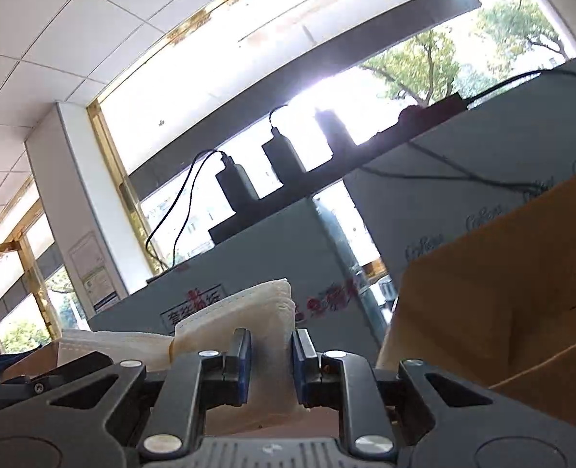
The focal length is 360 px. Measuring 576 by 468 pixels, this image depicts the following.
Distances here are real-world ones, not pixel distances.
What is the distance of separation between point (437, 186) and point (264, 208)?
0.785 feet

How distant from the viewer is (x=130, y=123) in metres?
3.185

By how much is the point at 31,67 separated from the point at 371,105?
3.072m

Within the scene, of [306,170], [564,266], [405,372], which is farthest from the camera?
[306,170]

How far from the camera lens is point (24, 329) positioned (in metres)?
3.339

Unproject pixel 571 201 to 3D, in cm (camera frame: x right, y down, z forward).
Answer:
(33.9, -4.4, 33.0)

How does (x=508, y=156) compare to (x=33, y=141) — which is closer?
(x=508, y=156)

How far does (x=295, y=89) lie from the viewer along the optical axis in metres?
3.636

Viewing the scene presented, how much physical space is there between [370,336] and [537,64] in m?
4.068

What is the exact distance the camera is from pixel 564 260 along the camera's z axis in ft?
1.120

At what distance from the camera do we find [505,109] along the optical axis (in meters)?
0.381

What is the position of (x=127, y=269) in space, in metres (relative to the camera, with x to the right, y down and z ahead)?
(-1.062, 0.225, 2.215)

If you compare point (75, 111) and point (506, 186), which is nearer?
point (506, 186)

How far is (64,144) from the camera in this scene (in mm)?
2167

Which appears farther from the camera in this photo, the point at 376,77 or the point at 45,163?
the point at 376,77

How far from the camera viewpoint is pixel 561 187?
1.111 ft

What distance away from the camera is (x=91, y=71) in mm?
2110

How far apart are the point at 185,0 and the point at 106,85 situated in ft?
3.072

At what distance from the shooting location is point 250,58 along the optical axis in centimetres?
325.9

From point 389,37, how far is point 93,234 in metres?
3.343

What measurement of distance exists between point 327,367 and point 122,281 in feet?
7.562

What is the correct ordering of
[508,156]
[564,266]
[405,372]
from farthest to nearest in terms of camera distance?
[508,156]
[564,266]
[405,372]

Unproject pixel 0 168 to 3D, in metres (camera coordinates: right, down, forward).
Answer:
(-2.450, -0.606, 2.339)
